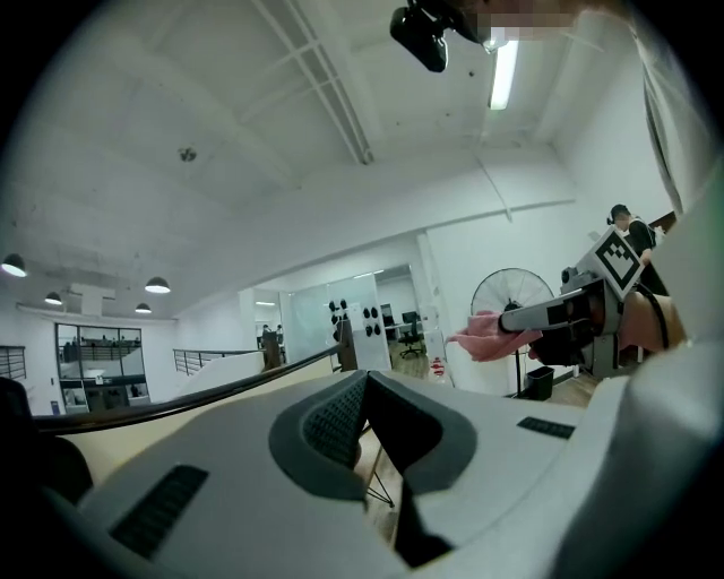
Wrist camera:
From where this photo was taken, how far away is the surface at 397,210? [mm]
2005

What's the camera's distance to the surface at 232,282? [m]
2.827

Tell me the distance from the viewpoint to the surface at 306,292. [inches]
182.6

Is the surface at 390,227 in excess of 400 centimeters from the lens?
no

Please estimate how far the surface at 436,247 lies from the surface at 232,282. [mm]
3549

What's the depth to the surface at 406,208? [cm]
197.3

